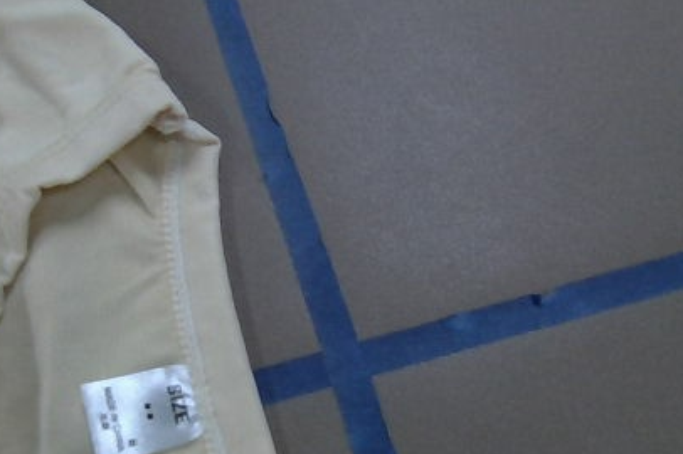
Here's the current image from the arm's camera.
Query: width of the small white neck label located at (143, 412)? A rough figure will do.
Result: 3 centimeters.
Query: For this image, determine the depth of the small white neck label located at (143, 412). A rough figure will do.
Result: 19 centimeters.
